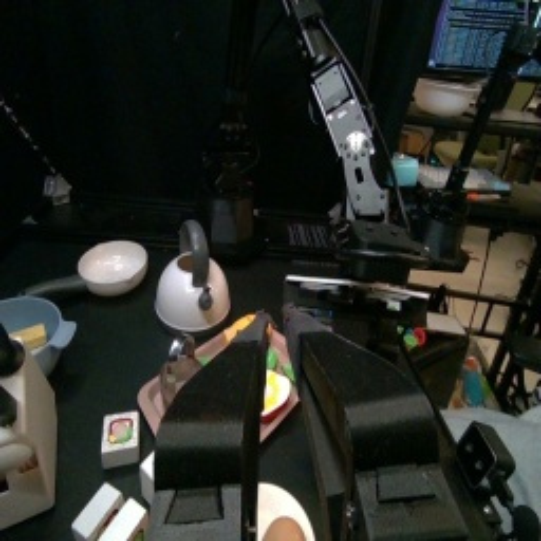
Operator: What distance is the spot at column 421, row 461 from the camera at?
A) 1.0 cm
B) 1.9 cm
C) 7.1 cm
D) 3.7 cm
Robot: C) 7.1 cm
Operator: Work out how far the spot at column 370, row 474 is from the camera's viewpoint.
A) 7.0 cm
B) 3.2 cm
Robot: A) 7.0 cm
Operator: The spot at column 201, row 440 to the spot at column 187, row 457, how far (centimetres)?
Robot: 0.4 cm
